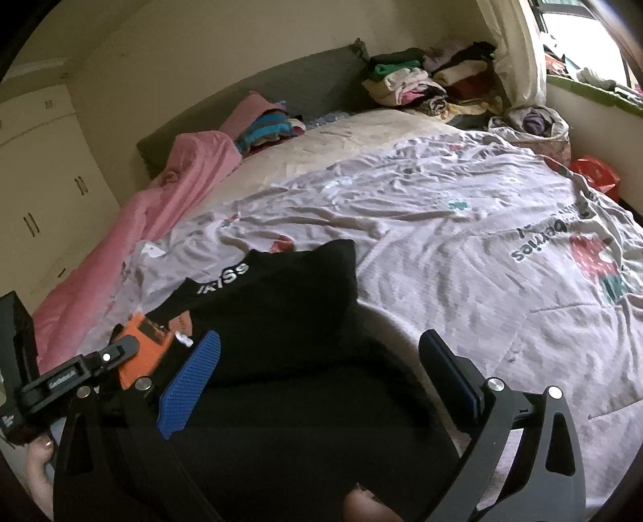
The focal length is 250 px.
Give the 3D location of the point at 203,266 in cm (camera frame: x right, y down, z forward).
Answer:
(-22.2, 0.5, 43.5)

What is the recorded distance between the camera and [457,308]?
0.203 meters

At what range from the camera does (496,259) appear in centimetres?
22.2

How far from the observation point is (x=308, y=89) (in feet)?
5.066

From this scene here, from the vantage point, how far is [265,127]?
139.3 cm

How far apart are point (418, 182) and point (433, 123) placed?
1.936ft

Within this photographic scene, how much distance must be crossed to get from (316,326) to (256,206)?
0.438 m

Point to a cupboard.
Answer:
[36,181]

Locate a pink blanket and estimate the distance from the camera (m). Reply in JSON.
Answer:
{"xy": [121, 241], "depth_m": 0.627}

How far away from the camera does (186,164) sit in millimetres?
1079

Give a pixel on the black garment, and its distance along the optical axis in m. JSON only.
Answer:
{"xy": [289, 305], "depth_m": 0.264}

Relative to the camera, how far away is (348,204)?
16.72 inches

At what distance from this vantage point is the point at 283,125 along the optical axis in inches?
56.39

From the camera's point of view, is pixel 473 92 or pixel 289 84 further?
pixel 289 84

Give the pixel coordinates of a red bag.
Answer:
(595, 177)

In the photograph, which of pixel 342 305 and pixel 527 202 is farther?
pixel 527 202

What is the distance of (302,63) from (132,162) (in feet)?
6.186

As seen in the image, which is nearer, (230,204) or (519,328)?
(519,328)

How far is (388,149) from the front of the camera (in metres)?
0.582

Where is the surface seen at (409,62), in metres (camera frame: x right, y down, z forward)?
(0.578, -1.298, 1.110)

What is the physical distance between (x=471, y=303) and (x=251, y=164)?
123.9cm
